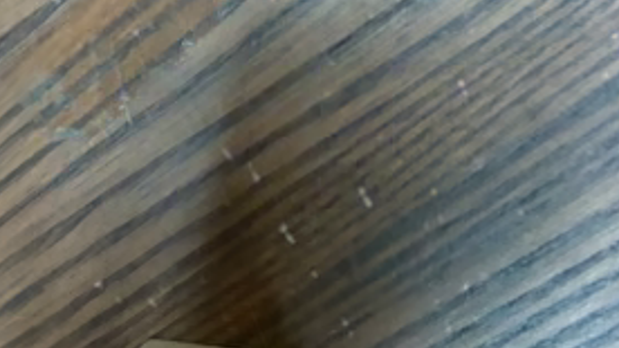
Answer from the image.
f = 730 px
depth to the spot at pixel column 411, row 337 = 11.5 centimeters
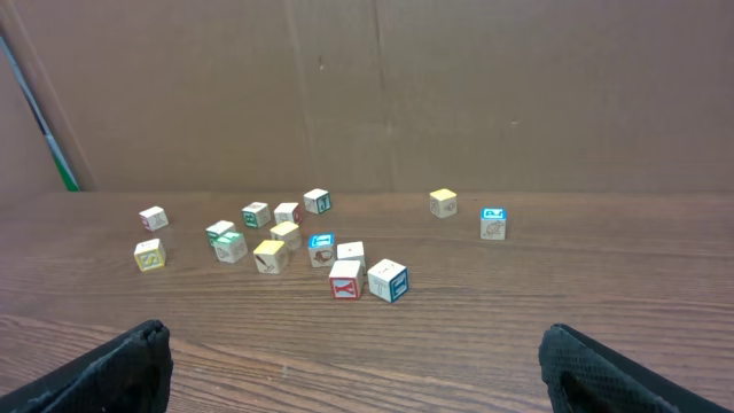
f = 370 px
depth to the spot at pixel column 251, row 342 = 36.2 centimeters
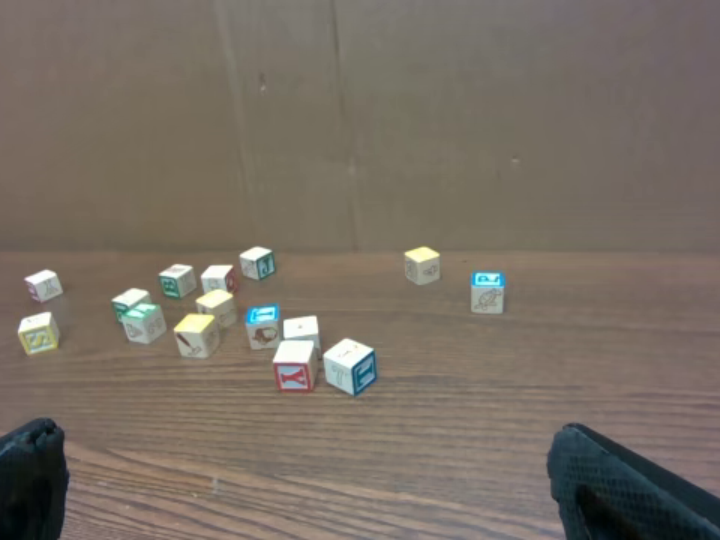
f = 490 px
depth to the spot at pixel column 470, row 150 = 57.2 centimeters
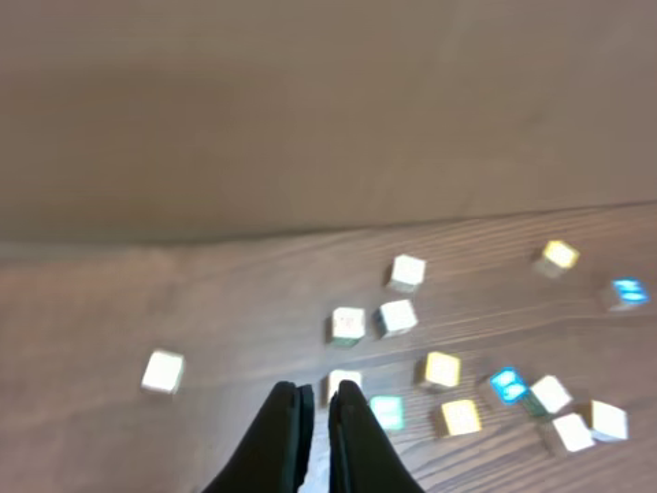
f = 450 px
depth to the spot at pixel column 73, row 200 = 44.9 centimeters
